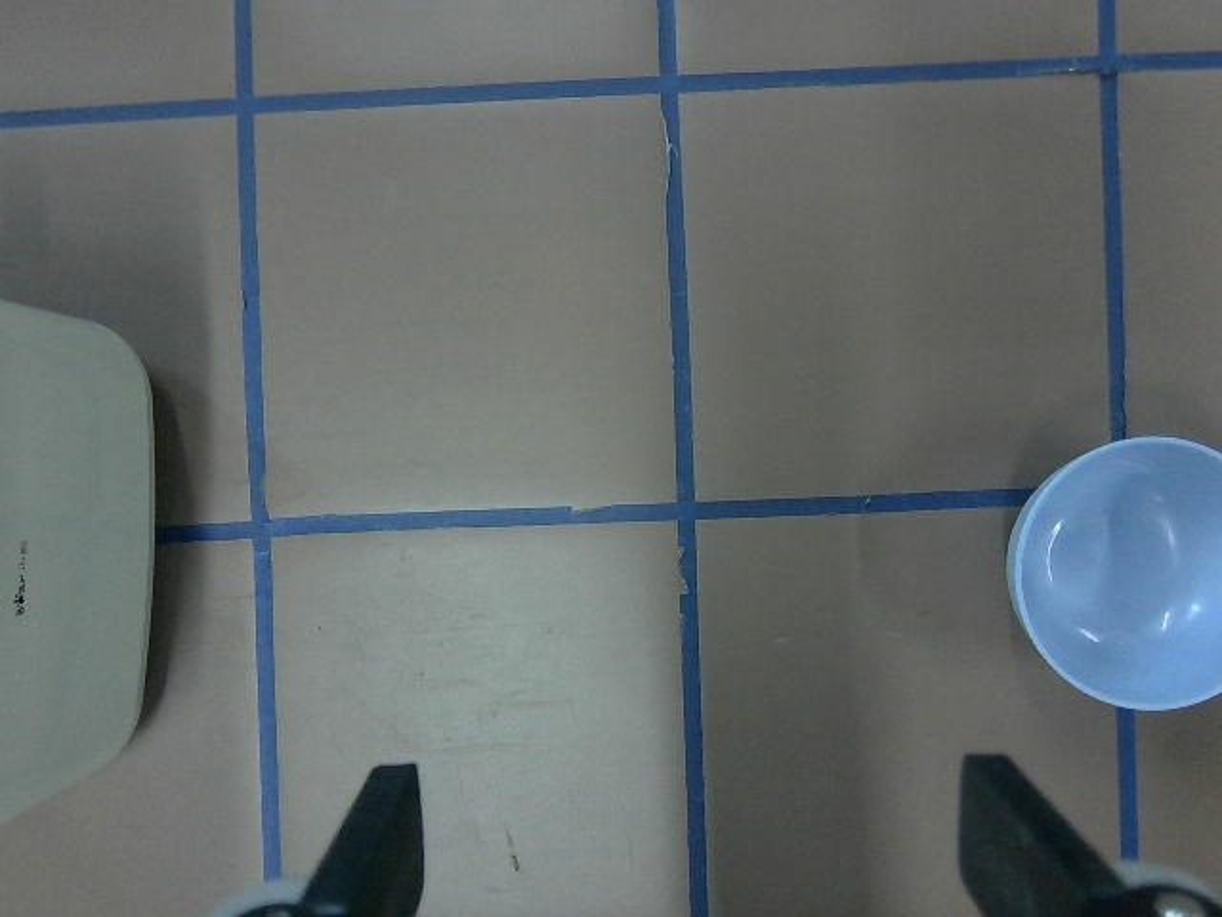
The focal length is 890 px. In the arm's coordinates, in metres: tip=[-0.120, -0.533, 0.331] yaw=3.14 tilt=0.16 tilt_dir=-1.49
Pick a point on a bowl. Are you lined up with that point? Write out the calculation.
Bowl: pixel (1114, 564)
Where the gripper would land: (653, 589)
Gap right in the picture: about 0.254 m
Gap up in the picture: about 0.009 m
Picture right, in the arm's axes = (cos(yaw), sin(yaw)) = (cos(3.14), sin(3.14)) = (-1.000, 0.002)
Picture up, in the arm's axes = (-sin(yaw), cos(yaw)) = (-0.002, -1.000)
Move = gap right * picture right + gap up * picture up = 0.254 * (-1.000, 0.002) + 0.009 * (-0.002, -1.000) = (-0.254, -0.008) m
Goal = tip + move = (-0.120, -0.533) + (-0.254, -0.008) = (-0.374, -0.541) m
Distance to move = sqrt((-0.254)^2 + (-0.008)^2) = 0.254 m
Lined up (within 0.02 m)? 0.254 >= 0.02, so no
